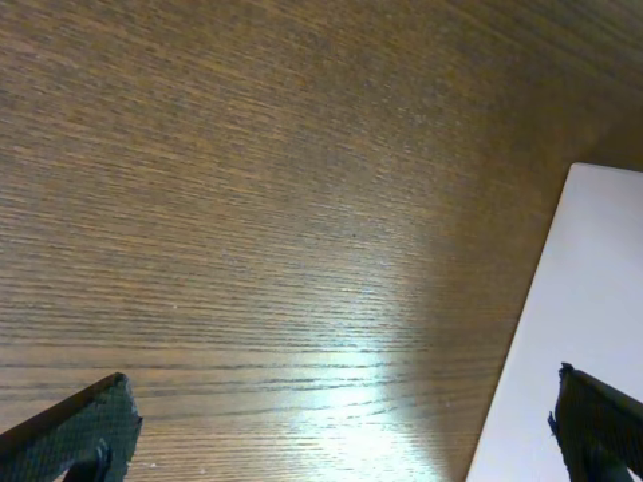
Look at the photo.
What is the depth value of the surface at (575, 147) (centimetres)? 18.9 cm
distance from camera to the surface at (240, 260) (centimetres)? 15.5 cm
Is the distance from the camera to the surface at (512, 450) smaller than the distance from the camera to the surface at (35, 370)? no
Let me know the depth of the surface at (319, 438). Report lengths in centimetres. 19.0 cm
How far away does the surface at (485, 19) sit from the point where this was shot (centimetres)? 15.8 cm
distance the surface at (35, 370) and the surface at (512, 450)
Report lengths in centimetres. 20.4 cm
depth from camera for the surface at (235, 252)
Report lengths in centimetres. 15.4 cm
